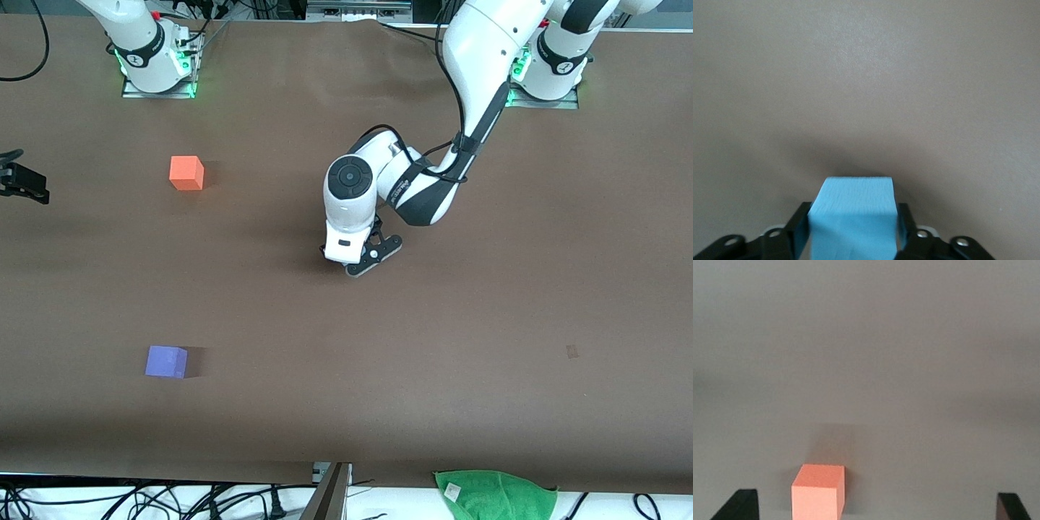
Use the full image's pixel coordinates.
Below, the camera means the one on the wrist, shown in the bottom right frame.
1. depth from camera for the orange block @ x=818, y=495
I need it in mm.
555
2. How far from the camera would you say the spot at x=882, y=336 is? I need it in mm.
526
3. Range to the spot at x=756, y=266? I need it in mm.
512
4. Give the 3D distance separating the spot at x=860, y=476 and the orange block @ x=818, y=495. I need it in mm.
73
